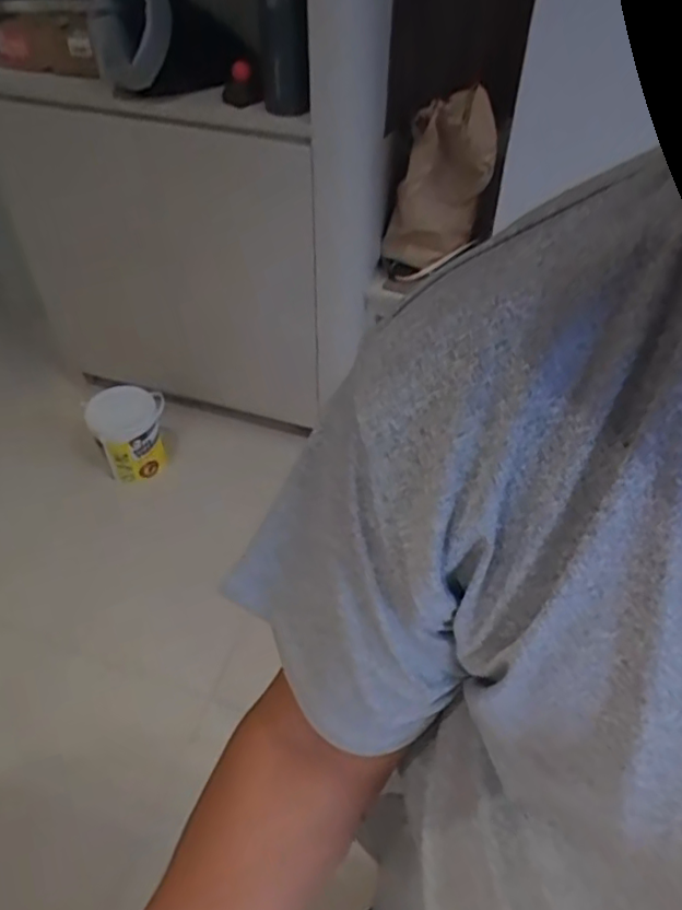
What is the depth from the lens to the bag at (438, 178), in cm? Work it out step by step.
Edges: (472, 86), (424, 272)
Actual size across the line of sight ≈ 40.7 cm
Size in pixels = √((472 − 424)² + (272 − 86)²) = 192 px
Focal length ≈ 660 px
Distance from the camera = focal length × actual size ÷ size in pixels = 660 × 40.7 ÷ 192 = 139.9 cm
